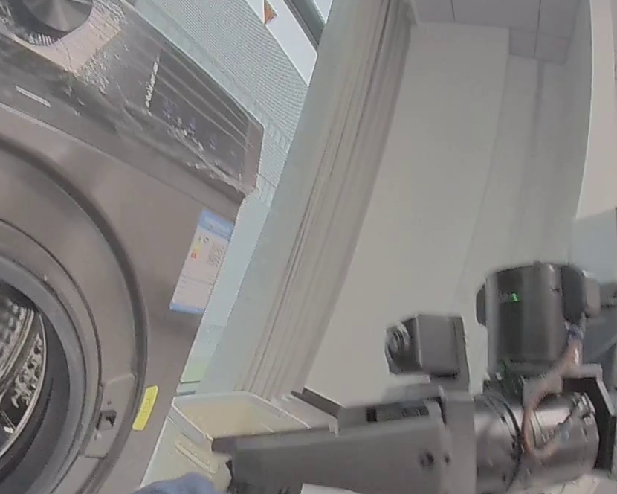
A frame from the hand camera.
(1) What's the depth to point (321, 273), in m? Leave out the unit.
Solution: 2.171
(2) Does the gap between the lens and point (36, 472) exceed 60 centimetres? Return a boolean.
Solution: False
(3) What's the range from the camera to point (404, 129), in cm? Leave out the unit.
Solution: 266.9
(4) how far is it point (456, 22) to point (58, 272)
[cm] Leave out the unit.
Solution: 320.1
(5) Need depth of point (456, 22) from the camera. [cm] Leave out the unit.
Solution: 268.7
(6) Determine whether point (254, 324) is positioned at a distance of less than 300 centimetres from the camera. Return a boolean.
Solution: True
